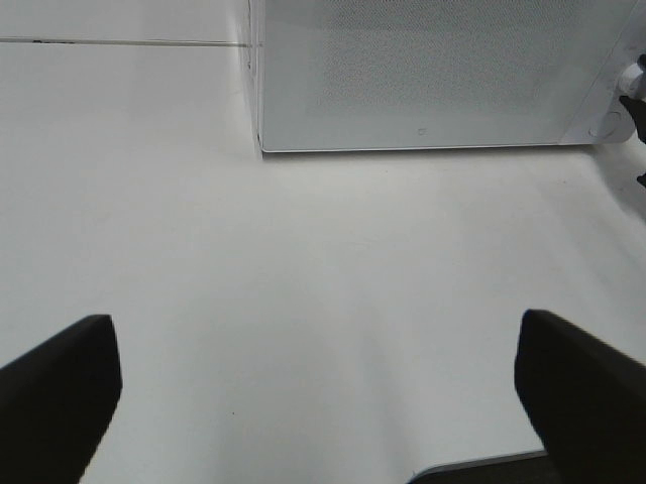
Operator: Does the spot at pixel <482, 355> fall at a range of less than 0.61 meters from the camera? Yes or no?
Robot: Yes
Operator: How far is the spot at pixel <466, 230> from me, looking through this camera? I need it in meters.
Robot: Somewhere near 0.480 meters.
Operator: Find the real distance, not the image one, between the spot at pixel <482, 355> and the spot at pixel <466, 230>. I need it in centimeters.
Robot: ~13.0 centimeters
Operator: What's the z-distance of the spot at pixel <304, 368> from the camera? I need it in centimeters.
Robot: Looks like 37.4 centimeters.
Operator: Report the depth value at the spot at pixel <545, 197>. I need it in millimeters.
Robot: About 519 millimeters.
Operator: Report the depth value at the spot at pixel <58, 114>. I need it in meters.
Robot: Estimated at 0.550 meters.
